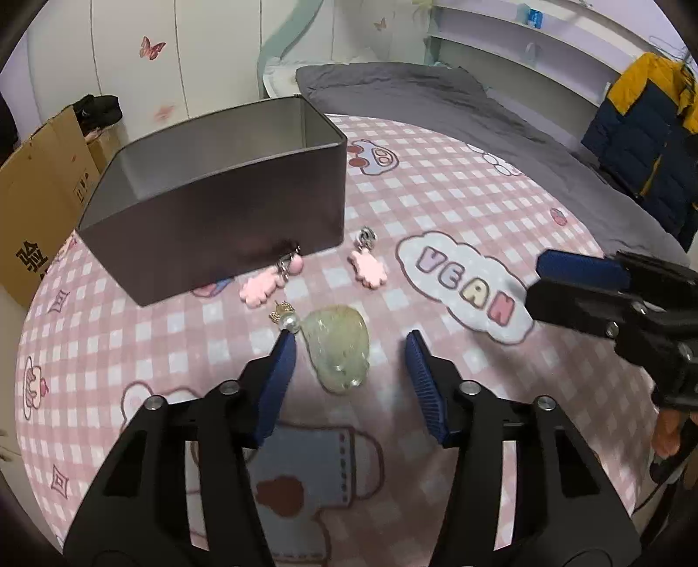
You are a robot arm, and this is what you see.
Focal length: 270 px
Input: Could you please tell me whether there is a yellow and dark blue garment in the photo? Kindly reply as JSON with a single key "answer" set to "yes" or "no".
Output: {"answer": "yes"}
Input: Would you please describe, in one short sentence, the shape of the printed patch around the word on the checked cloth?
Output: The printed patch is shaped like a cloud with a scalloped edge.
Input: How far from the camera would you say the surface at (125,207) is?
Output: About 3.2 in.
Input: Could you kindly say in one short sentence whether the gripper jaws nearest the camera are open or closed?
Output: The gripper jaws nearest the camera are open.
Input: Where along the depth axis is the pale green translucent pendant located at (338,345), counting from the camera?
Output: Roughly 4.6 in from the viewpoint.
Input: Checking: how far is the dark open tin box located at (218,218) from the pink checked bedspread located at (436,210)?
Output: Just about 5.8 in.
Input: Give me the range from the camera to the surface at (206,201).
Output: Approximately 4.0 in.
